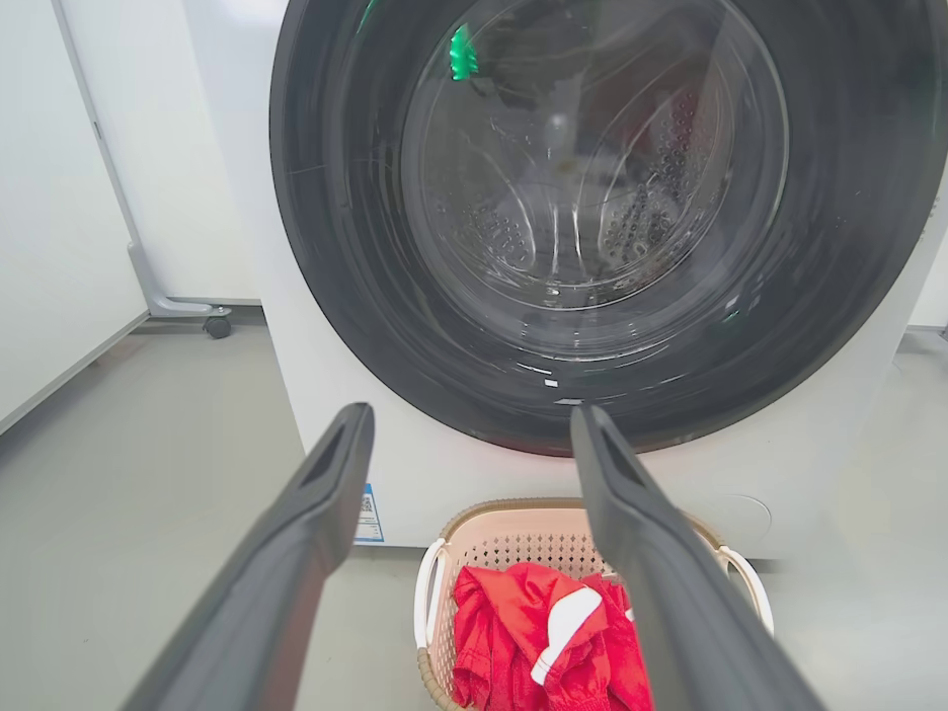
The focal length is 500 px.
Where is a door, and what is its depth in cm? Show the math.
Position in the image: (341, 235)
Edge pixels: (283, 219), (926, 219)
Size in the image = 926 - 283 = 643 px
Real size ≈ 45.1 cm
Depth = focal length * real size / size in the image = 500 * 45.1 / 643 = 35.1 cm
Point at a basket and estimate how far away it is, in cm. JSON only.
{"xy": [493, 548], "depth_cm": 52.5}
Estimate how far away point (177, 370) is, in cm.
103.6
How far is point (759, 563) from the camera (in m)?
0.604
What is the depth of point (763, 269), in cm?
37.0
